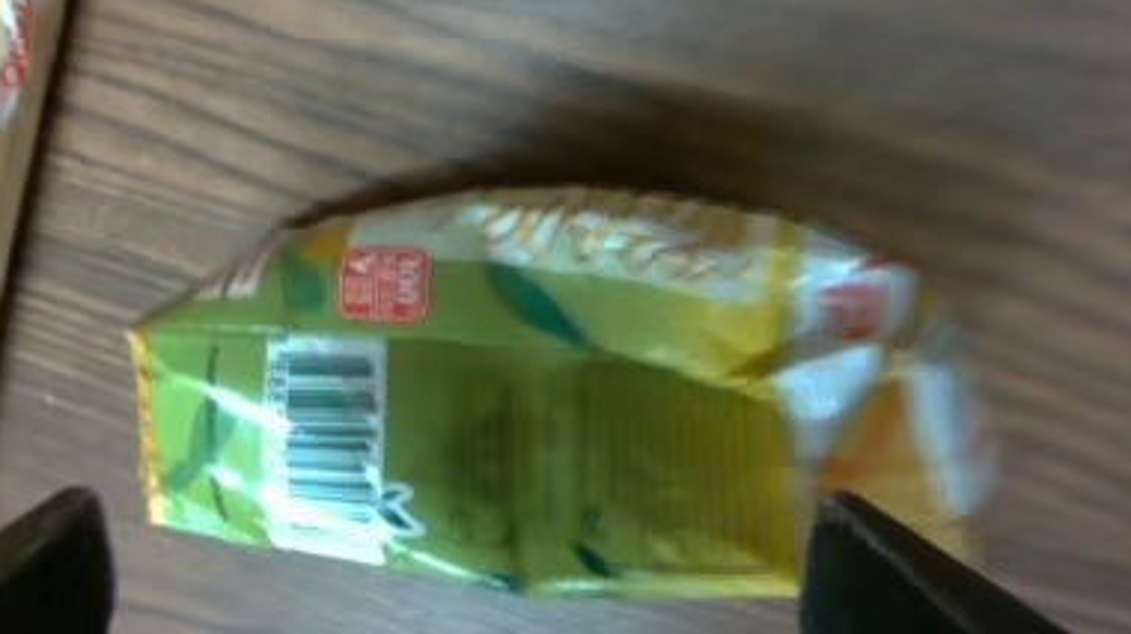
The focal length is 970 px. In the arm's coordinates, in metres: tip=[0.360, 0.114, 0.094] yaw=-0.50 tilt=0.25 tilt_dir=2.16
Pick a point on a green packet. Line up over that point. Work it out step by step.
Green packet: at (537, 391)
Spot straight below the gripper: (545, 281)
Gap right in the image ≈ 0.000 m
Gap up in the image ≈ -0.015 m
Image right, in the arm's axes = (cos(yaw), sin(yaw)) = (cos(-0.50), sin(-0.50)) = (0.878, -0.479)
Image up, in the arm's axes = (-sin(yaw), cos(yaw)) = (0.479, 0.878)
Move = gap right × image right + gap up × image up = 0.000 × (0.878, -0.479) + (-0.015) × (0.479, 0.878) = (-0.007, -0.013) m
Target = tip + move = (0.360, 0.114) + (-0.007, -0.013) = (0.353, 0.101) m
Length of the move = √((-0.007)² + (-0.013)²) = 0.015 m
Lined up already (within 0.02 m)? 0.015 < 0.02, so yes
